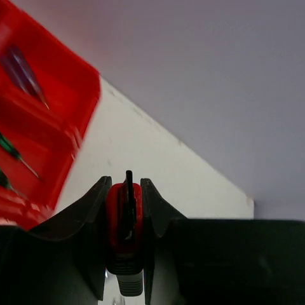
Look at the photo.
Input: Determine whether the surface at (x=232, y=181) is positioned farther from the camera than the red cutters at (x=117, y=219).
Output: yes
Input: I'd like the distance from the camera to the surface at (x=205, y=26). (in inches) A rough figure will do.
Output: ~14 in
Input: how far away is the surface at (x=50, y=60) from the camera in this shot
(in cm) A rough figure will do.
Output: ~38 cm
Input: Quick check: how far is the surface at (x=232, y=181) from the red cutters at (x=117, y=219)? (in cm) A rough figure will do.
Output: ~71 cm
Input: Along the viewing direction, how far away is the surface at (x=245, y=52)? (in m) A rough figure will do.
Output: ~0.38 m
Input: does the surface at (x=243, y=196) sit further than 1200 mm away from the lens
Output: no
